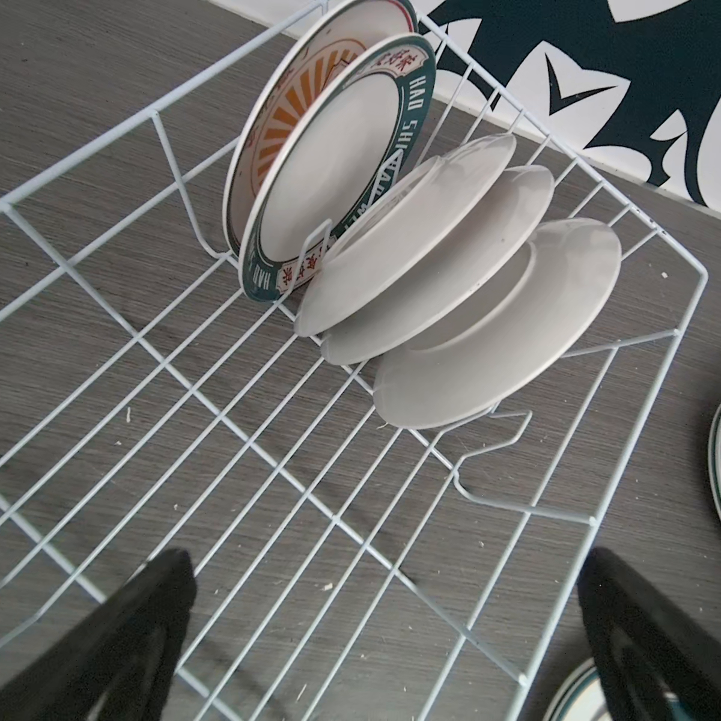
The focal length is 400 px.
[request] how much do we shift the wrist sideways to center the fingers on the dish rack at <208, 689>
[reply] Roughly 0.104 m to the left.
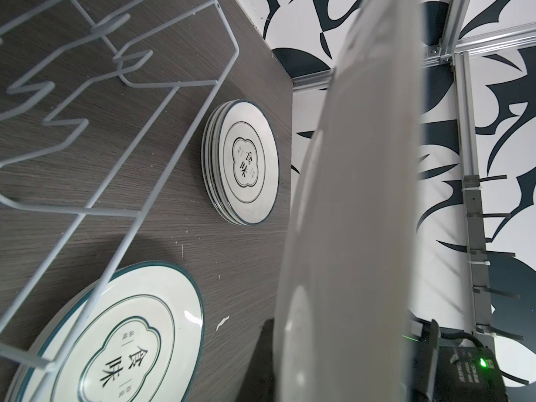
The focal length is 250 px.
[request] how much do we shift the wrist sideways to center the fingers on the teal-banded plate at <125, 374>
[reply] Roughly 0.157 m to the left.
